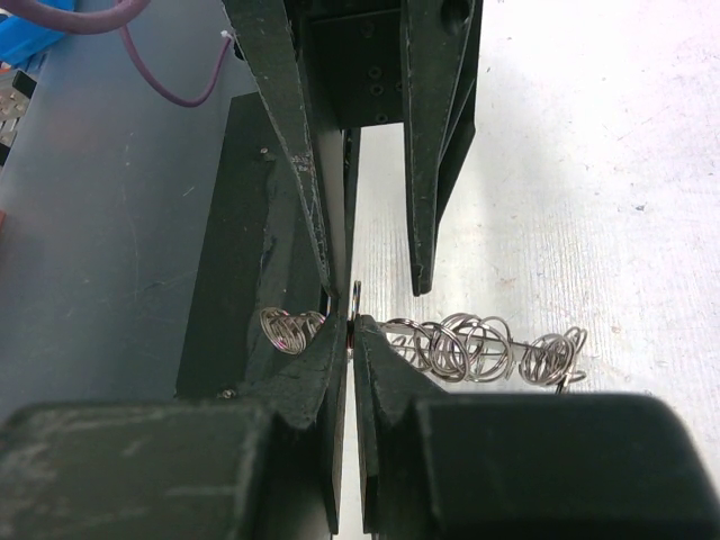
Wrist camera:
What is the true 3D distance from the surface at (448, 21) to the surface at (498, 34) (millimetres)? 356
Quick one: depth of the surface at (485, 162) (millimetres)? 373
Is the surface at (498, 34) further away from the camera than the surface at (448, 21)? yes
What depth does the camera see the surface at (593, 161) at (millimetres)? 343
